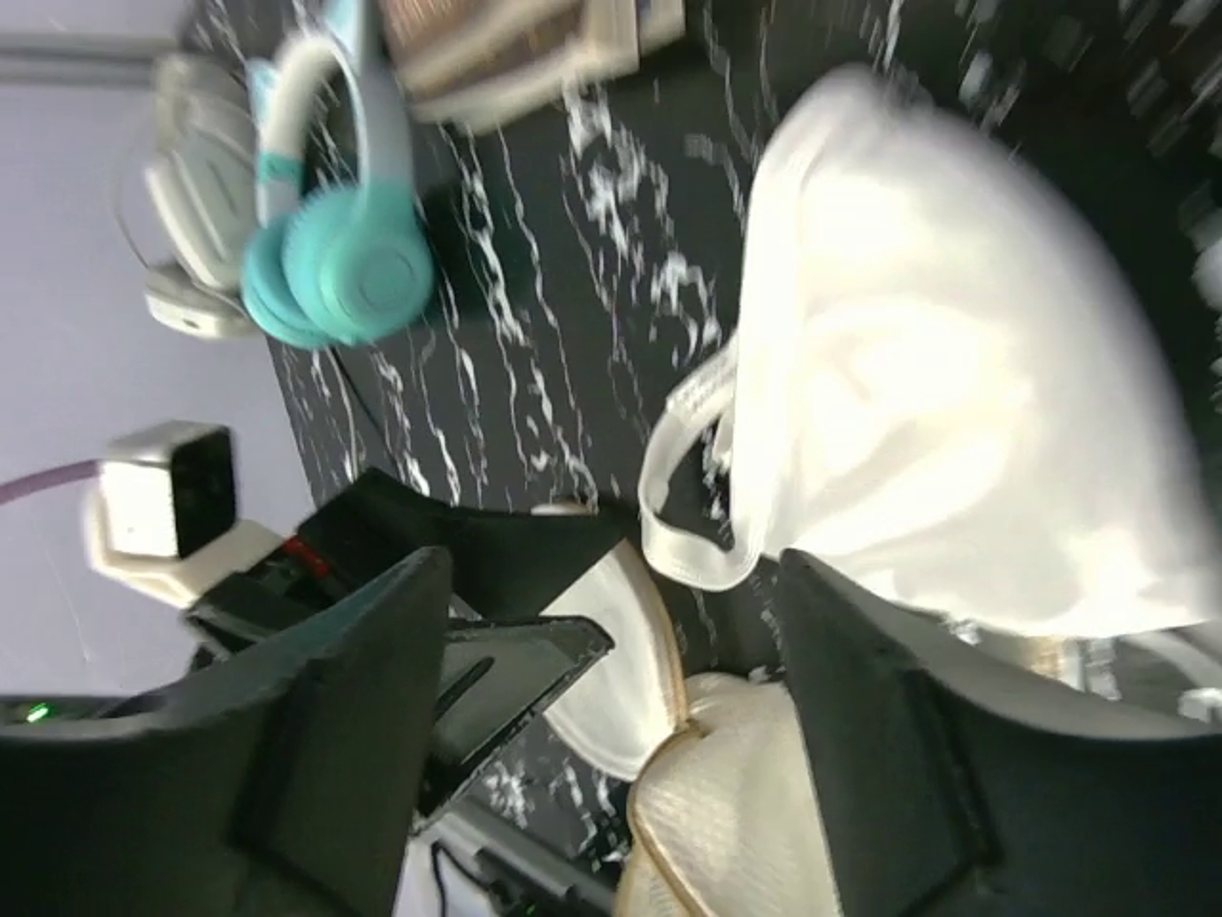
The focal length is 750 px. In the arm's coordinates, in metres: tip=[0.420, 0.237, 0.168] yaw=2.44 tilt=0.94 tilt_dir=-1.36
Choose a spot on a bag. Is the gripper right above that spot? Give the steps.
Bag: pixel (902, 444)
Spot straight below the gripper: (888, 442)
Offset right in the image ≈ 0.004 m
Offset up in the image ≈ 0.000 m
Image right, in the arm's axes = (cos(yaw), sin(yaw)) = (cos(2.44), sin(2.44)) = (-0.764, 0.645)
Image up, in the arm's axes = (-sin(yaw), cos(yaw)) = (-0.645, -0.764)
Move = offset right · image right + offset up · image up = 0.004 · (-0.764, 0.645) + 0.000 · (-0.645, -0.764) = (-0.003, 0.003) m
New position = tip + move = (0.420, 0.237) + (-0.003, 0.003) = (0.417, 0.240) m
Length of the move = √((-0.003)² + 0.003²) = 0.004 m
Lined up (within 0.02 m)? 0.004 < 0.02, so yes
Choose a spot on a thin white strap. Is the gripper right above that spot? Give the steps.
Thin white strap: pixel (680, 554)
Spot straight below the gripper: (888, 442)
Offset right in the image ≈ -0.109 m
Offset up in the image ≈ -0.087 m
Image right, in the arm's axes = (cos(yaw), sin(yaw)) = (cos(2.44), sin(2.44)) = (-0.764, 0.645)
Image up, in the arm's axes = (-sin(yaw), cos(yaw)) = (-0.645, -0.764)
Move = offset right · image right + offset up · image up = -0.109 · (-0.764, 0.645) + (-0.087) · (-0.645, -0.764) = (0.139, -0.004) m
New position = tip + move = (0.420, 0.237) + (0.139, -0.004) = (0.559, 0.233) m
Length of the move = √(0.139² + (-0.004)²) = 0.139 m
Lined up (within 0.02 m)? 0.139 ≥ 0.02, so no
